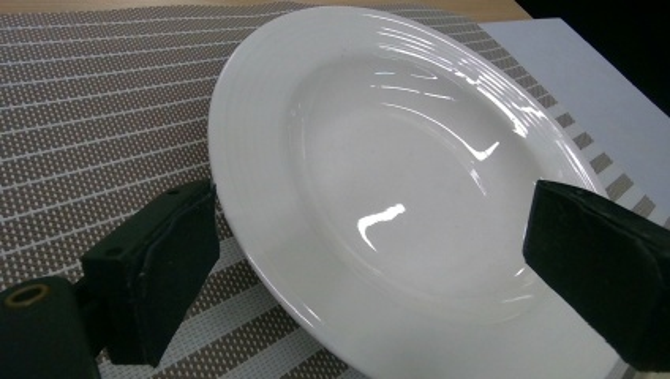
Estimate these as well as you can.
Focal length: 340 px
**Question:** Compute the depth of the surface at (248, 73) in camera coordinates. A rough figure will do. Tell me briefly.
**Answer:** 149 mm or so.

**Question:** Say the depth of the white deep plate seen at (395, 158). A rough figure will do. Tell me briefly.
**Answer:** Estimated at 194 mm.

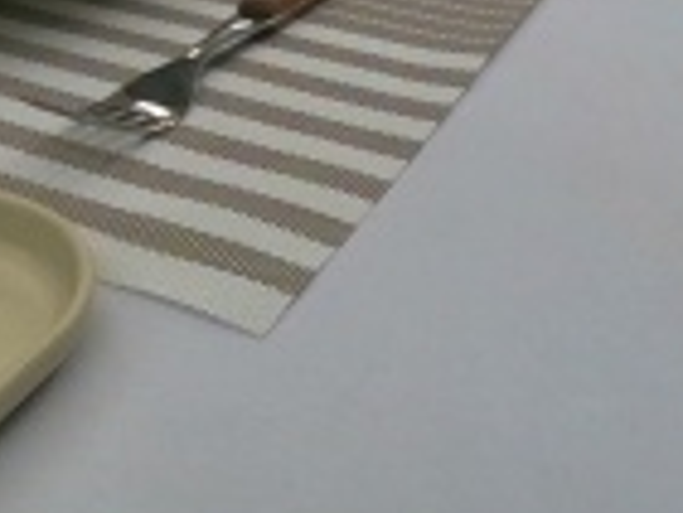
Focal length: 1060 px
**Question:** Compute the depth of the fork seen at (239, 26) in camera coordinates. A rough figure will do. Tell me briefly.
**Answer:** 340 mm or so.

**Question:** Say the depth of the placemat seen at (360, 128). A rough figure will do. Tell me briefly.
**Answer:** Estimated at 298 mm.

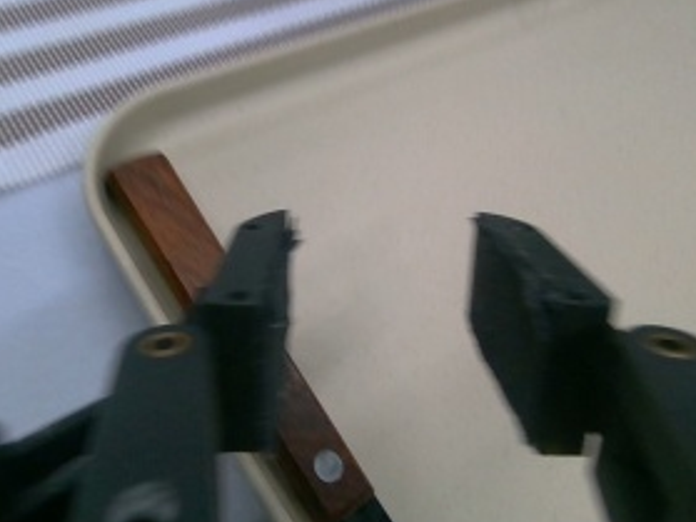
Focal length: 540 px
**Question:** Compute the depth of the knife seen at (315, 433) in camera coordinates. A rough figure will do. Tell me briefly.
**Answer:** 112 mm or so.

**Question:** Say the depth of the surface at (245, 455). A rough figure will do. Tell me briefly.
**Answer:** Estimated at 106 mm.

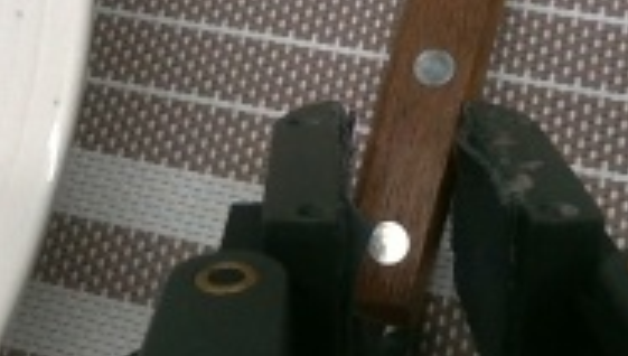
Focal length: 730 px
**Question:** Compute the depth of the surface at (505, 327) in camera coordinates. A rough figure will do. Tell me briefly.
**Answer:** 77 mm or so.

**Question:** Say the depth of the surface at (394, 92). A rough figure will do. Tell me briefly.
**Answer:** Estimated at 99 mm.

